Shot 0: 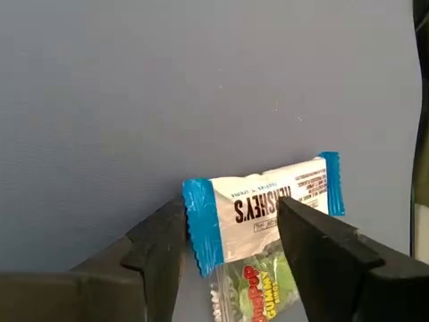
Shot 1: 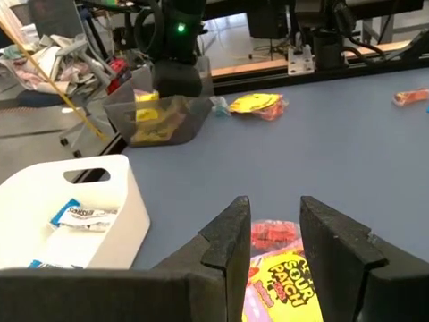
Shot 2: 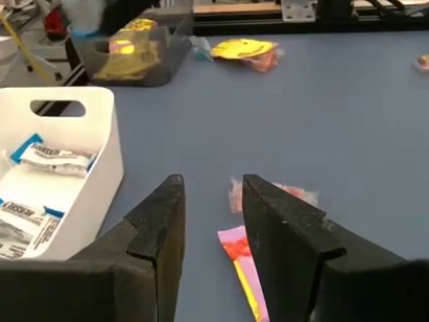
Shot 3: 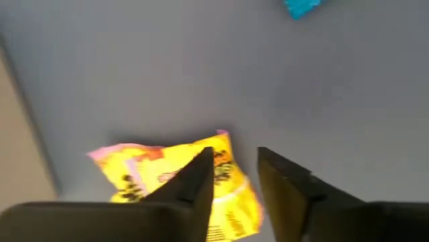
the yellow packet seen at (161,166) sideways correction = 0.043m to the left
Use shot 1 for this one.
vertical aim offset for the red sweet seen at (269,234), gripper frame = 0.100m down
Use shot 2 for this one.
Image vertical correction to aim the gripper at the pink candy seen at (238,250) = down
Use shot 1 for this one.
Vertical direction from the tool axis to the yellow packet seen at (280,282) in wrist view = down
